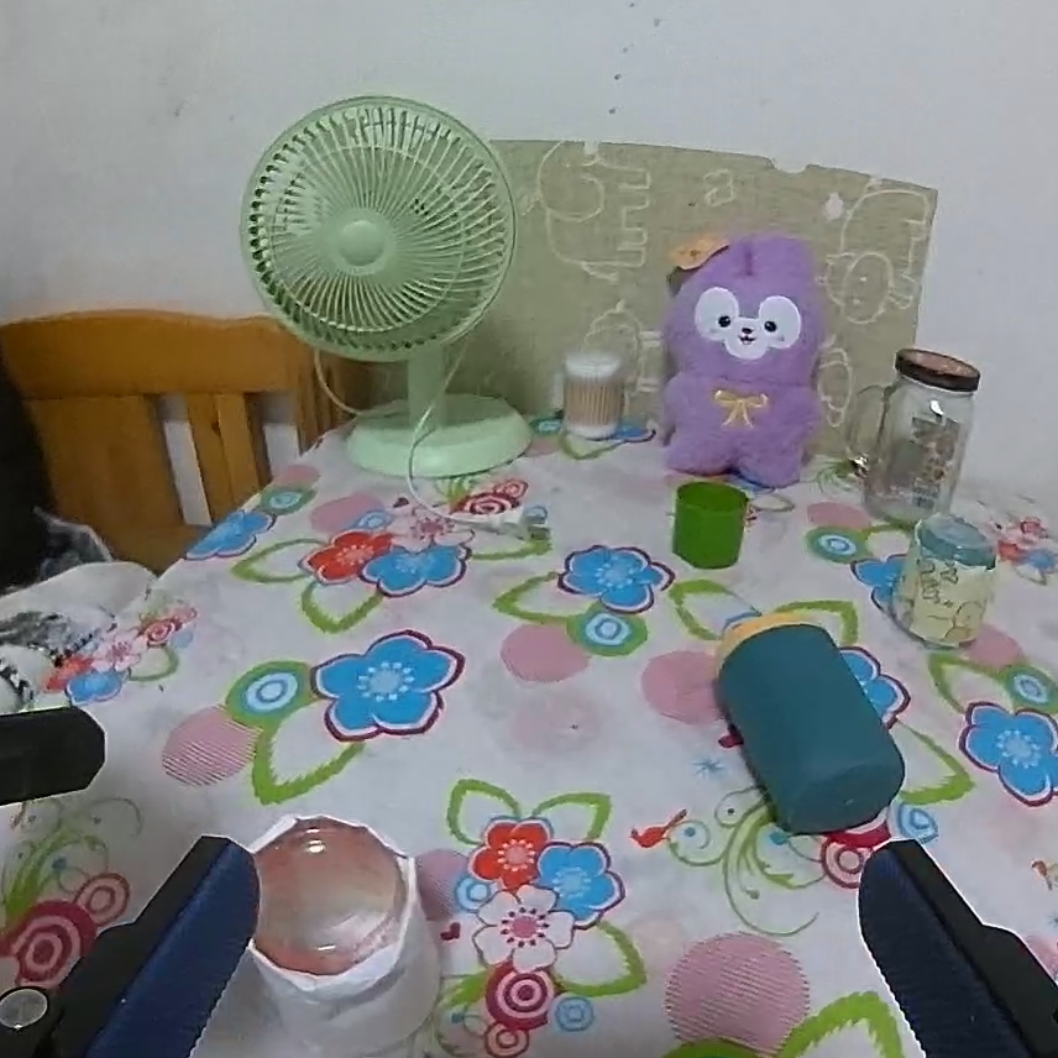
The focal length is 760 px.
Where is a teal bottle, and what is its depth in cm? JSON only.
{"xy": [804, 736], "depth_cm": 33.0}
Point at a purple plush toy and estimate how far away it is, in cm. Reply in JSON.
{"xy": [743, 357], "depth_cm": 59.7}
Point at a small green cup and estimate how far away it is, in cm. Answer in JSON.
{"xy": [711, 523], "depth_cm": 51.2}
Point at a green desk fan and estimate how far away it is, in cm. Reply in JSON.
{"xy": [383, 284], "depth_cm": 51.3}
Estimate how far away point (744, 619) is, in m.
0.48
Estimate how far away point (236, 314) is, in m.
0.76
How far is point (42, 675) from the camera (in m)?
0.55
